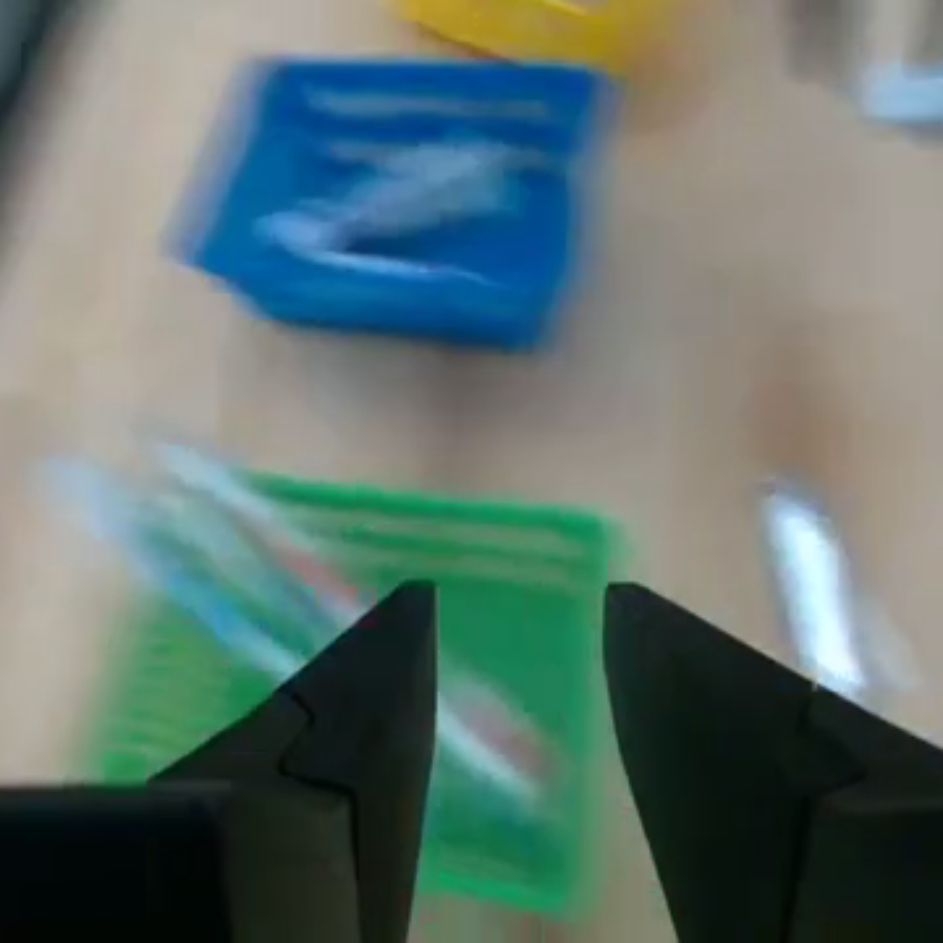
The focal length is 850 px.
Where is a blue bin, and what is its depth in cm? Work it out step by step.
Location: (326, 113)
Opposite edges: (374, 330), (406, 60)
Size in the image = sqrt((406 - 374)**2 + (330 - 60)**2) = 272 px
True size ~ 11.6 cm
Depth = focal length * true size / size in the image = 850 * 11.6 / 272 = 36.2 cm
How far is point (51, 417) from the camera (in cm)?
38.4
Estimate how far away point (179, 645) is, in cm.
28.7
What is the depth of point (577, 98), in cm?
34.7
